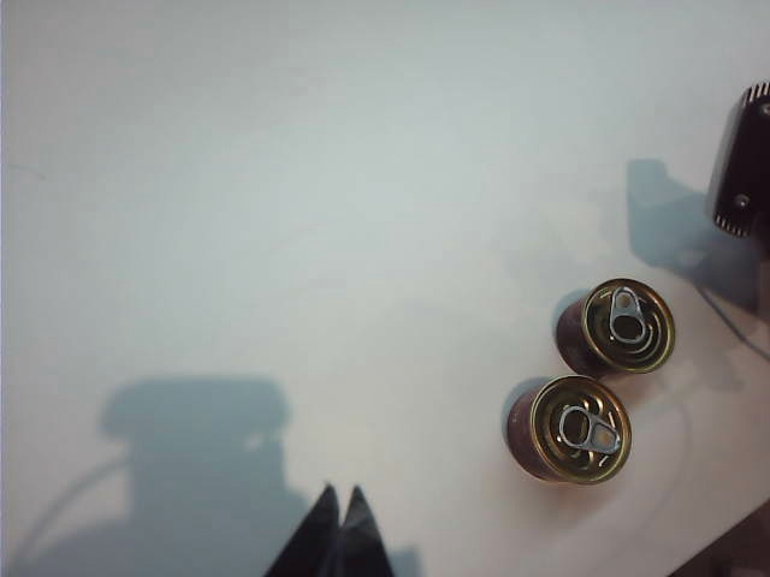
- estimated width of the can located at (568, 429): 0.062 meters
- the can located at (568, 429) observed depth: 0.278 meters
